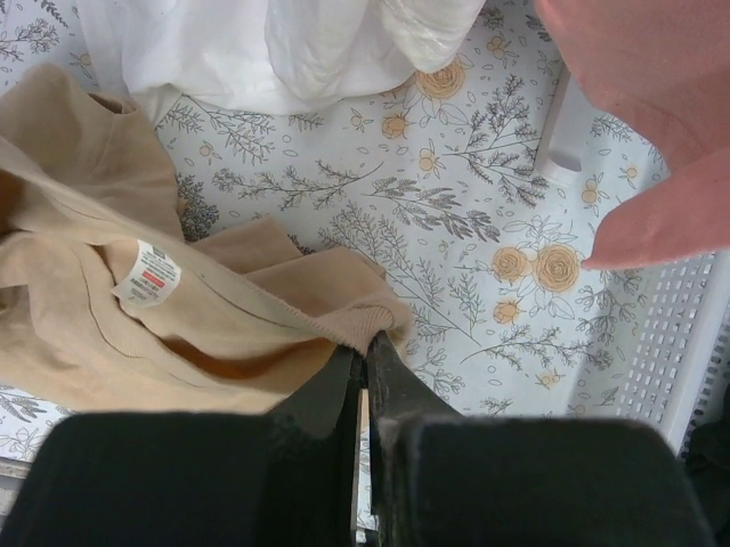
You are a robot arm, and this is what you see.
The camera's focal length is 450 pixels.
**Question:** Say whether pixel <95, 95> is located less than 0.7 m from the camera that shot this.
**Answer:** Yep

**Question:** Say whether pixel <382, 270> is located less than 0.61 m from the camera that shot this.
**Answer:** Yep

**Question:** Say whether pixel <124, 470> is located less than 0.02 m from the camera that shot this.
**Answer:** Nope

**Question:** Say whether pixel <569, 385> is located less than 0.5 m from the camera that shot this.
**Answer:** Yep

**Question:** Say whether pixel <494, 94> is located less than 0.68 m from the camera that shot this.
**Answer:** Yep

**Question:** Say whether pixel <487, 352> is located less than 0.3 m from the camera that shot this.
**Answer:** Nope

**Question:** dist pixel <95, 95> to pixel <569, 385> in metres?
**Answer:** 0.422 m

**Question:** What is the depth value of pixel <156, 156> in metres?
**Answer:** 0.321 m

